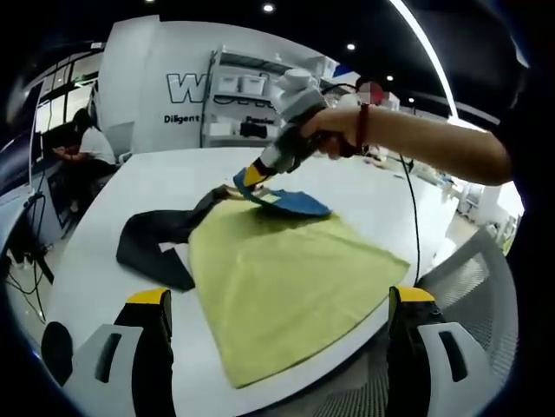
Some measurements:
[INFO] the white table seen at [156, 187] depth from viewpoint: 46.9 centimetres.
[INFO] the dark sleeve seen at [152, 243] range from camera: 25.2 centimetres.
[INFO] distance camera to the spot at [250, 126]: 218.3 centimetres.
